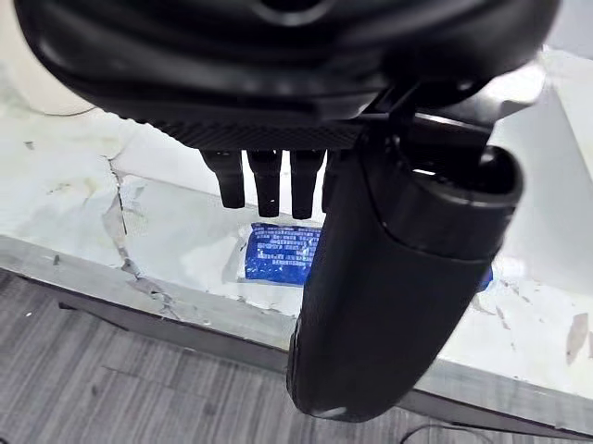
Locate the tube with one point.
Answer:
(283, 255)

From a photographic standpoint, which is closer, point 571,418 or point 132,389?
point 571,418

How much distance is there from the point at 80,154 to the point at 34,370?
3.097 ft

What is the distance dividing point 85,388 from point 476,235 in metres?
1.122

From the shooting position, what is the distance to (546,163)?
0.344 meters

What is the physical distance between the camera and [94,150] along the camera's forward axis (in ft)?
0.913

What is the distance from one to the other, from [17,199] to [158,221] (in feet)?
0.416

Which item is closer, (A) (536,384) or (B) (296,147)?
(B) (296,147)

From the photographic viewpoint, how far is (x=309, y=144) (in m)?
0.073

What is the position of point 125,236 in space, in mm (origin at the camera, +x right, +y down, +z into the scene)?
(-152, 2, 236)

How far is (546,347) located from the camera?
21.2 cm

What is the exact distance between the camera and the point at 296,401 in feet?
0.304

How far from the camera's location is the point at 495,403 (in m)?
0.215

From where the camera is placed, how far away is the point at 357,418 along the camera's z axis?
0.086 metres

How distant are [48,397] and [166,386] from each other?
0.325 m

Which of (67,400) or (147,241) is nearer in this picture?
(147,241)

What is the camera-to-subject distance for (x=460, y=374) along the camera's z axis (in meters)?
0.205

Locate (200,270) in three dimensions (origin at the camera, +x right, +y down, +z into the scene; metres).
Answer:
(-0.086, 0.029, 0.224)
